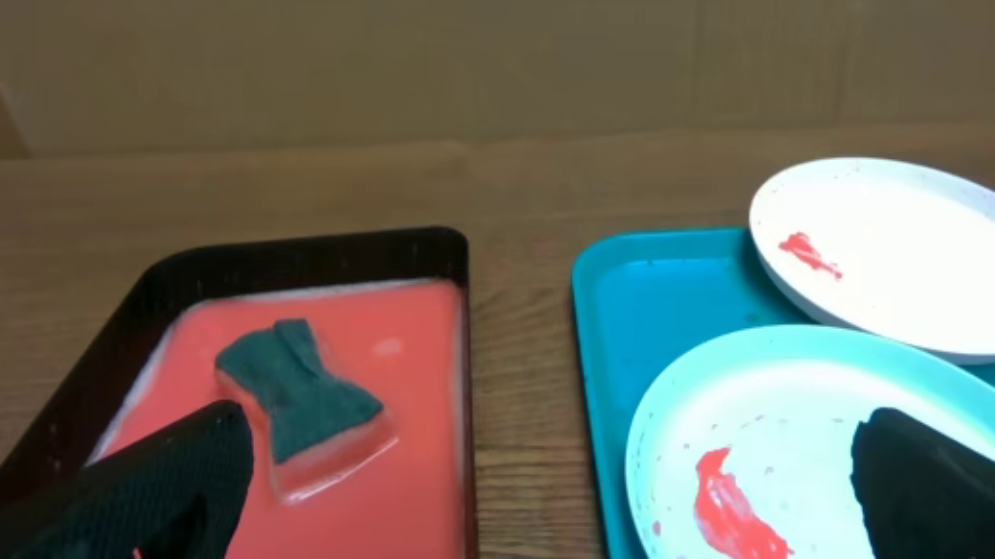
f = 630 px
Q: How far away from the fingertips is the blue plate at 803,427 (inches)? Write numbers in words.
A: ten inches
